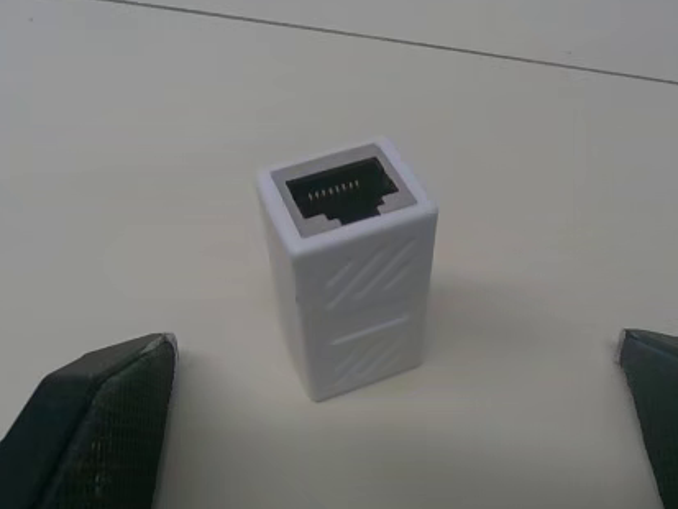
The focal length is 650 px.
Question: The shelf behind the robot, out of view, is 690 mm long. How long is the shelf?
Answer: 690 mm.

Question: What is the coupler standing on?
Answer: It is standing on a smooth, pale, flat surface.

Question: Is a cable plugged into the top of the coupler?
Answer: No, the socket on top of the coupler is empty.

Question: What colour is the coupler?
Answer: White.

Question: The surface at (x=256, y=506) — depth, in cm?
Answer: 9.2 cm.

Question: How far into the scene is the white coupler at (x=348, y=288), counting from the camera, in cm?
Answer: 8.8 cm.

